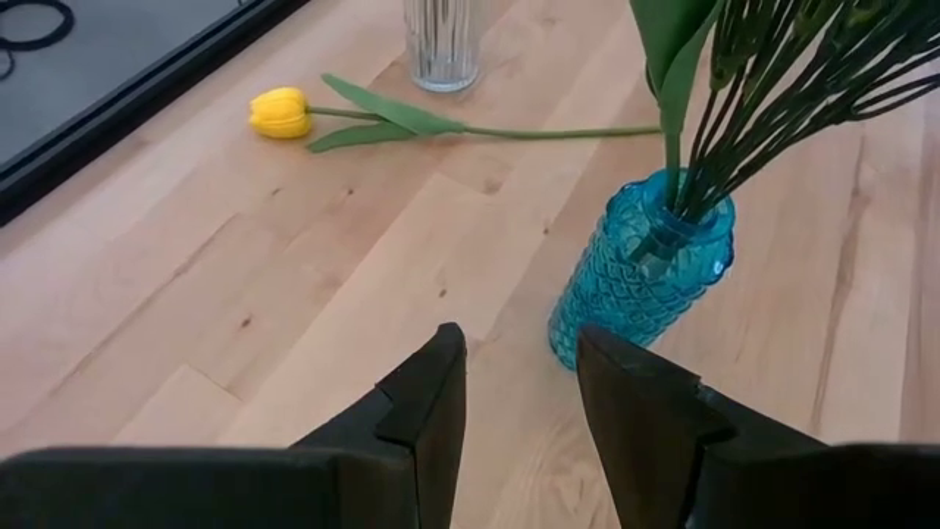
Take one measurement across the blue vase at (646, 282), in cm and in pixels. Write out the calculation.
True size ≈ 5.1 cm
Opposite edges: (583, 250), (690, 304)
Size in pixels = √((690 − 583)² + (304 − 250)²) = 120 px
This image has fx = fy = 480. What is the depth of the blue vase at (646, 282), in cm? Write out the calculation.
Distance from the camera = focal length × true size ÷ size in pixels = 480 × 5.1 ÷ 120 = 20.4 cm
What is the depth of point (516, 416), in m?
0.267
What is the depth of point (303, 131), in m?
0.352
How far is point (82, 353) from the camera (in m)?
0.268
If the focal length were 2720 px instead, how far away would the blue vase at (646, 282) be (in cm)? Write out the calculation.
Distance from the camera = focal length × true size ÷ size in pixels = 2720 × 5.1 ÷ 120 = 115.6 cm
